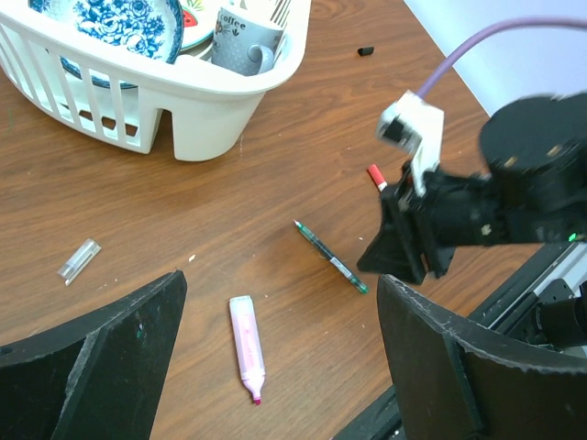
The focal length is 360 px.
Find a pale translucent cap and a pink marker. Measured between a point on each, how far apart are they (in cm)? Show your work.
Pale translucent cap: pixel (78, 260), depth ≈ 32.5 cm
Pink marker: pixel (247, 347), depth ≈ 34.3 cm
Difference in the image plane ≈ 17.5 cm
Depth difference = 34.3 − 32.5 = 1.8 cm
Distance = √(difference in the image plane² + depth difference²) = √(17.5² + 1.8²) = 17.6 cm
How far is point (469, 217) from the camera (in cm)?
28.6
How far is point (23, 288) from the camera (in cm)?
30.5
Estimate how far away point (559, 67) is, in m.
0.642
